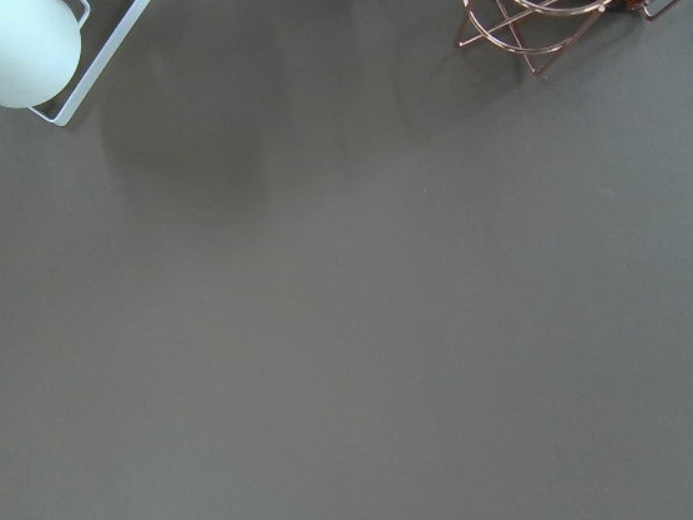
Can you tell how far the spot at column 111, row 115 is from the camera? 42.6 cm
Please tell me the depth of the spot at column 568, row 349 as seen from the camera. 41.2 cm
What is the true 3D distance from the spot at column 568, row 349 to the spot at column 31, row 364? 39.0 cm
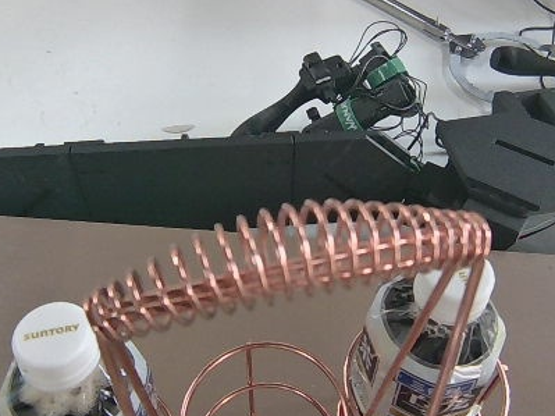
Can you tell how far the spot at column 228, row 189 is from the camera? 57.4 cm
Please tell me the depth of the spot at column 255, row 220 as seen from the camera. 61.1 cm
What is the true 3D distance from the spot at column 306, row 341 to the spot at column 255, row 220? 16.3 cm
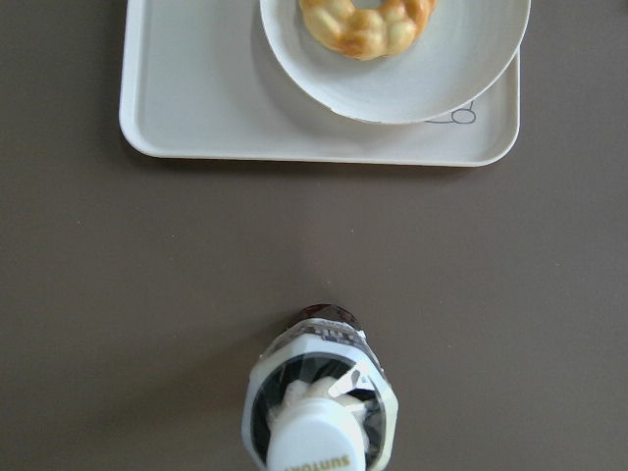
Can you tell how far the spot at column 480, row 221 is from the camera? 34.7 cm
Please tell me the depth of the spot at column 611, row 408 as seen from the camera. 33.2 cm
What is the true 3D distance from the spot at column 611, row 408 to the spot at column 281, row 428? 30.6 cm
